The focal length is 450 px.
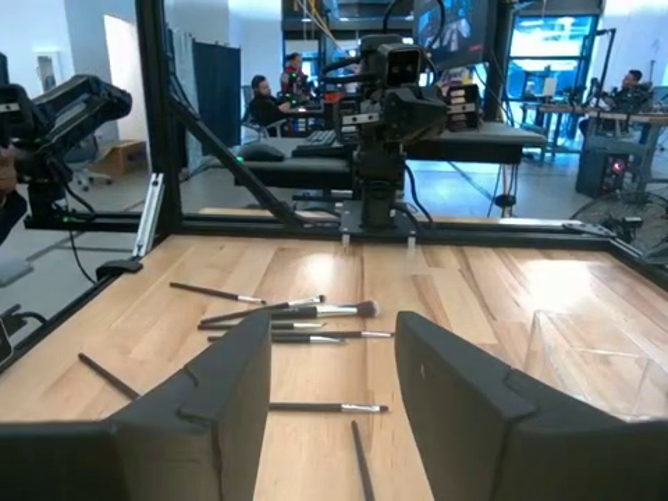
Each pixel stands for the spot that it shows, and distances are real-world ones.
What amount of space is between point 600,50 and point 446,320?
17.080 ft

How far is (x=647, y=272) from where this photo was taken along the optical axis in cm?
66.1

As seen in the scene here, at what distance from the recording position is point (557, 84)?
4779 millimetres

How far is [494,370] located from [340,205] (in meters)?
0.845

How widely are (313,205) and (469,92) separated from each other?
465 mm

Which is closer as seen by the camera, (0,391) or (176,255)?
(0,391)

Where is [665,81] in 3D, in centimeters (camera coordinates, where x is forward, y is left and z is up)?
(446.4, -308.1, 157.6)

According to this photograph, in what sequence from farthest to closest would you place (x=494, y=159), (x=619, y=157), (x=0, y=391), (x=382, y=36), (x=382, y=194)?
(x=619, y=157), (x=494, y=159), (x=382, y=194), (x=382, y=36), (x=0, y=391)

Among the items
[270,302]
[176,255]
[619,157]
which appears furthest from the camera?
[619,157]

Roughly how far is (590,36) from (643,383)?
5217 mm

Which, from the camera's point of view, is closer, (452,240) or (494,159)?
(452,240)

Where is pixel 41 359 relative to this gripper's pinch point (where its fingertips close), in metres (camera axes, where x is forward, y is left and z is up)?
(0.298, 0.282, -0.086)

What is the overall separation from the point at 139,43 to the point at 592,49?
5103mm

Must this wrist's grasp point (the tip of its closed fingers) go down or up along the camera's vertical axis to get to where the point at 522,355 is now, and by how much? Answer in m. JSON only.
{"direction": "down", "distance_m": 0.084}

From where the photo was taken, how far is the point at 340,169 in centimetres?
109.2

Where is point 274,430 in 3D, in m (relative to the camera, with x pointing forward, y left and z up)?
(0.341, 0.046, -0.138)

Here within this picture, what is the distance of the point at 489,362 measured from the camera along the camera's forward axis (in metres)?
0.080

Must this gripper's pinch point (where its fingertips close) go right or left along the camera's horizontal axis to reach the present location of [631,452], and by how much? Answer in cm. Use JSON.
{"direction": "right", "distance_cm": 2.7}

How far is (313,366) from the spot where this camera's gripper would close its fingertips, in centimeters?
32.7

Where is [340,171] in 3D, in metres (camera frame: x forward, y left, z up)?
(1.089, -0.012, 0.188)

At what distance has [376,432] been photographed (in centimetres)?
34.7

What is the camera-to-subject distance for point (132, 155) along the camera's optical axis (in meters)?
4.734

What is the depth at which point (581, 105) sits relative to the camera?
4.559 m

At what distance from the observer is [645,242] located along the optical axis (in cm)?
271.2

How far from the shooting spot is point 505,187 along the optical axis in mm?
1387

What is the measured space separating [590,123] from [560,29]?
1042mm
